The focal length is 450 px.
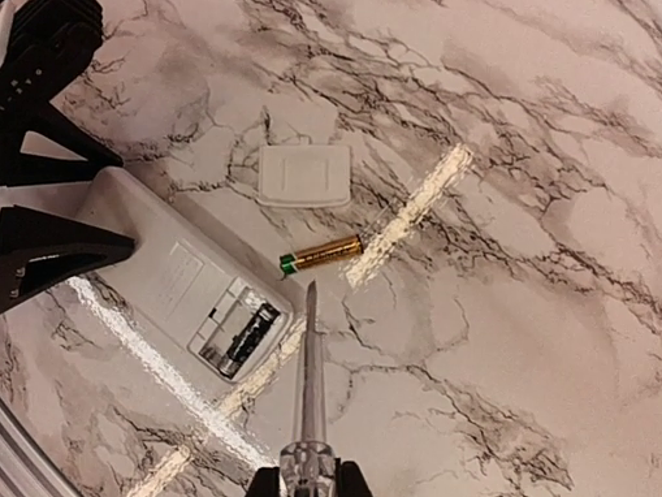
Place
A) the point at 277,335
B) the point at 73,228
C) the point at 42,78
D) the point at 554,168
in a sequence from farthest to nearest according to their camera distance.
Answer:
the point at 554,168
the point at 277,335
the point at 73,228
the point at 42,78

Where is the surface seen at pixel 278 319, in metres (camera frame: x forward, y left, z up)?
(0.214, 0.025, -0.034)

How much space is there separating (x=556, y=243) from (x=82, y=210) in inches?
10.49

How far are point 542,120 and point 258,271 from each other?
0.618ft

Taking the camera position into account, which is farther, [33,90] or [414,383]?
[414,383]

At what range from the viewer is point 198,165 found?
9.47 inches

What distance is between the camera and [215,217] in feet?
0.779

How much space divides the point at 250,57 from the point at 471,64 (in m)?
0.132

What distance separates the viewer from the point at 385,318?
0.759ft

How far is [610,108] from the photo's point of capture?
0.798 ft

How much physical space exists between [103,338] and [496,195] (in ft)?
0.776

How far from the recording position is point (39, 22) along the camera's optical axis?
10.3 cm

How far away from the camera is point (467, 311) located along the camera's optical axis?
0.231 metres

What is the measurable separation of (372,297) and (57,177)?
0.186m

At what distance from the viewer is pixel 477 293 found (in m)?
0.232

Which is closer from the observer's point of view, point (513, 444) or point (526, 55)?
point (513, 444)

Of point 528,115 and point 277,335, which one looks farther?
point 528,115

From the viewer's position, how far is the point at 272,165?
0.784 feet

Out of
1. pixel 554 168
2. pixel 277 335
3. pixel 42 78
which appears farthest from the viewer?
pixel 554 168

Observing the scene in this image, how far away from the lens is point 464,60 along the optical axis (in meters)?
0.246

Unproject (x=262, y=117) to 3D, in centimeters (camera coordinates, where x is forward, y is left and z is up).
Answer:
(24.3, 3.8, 7.4)

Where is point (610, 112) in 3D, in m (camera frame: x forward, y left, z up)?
(0.243, -0.181, 0.087)

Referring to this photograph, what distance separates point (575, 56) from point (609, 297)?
0.153m
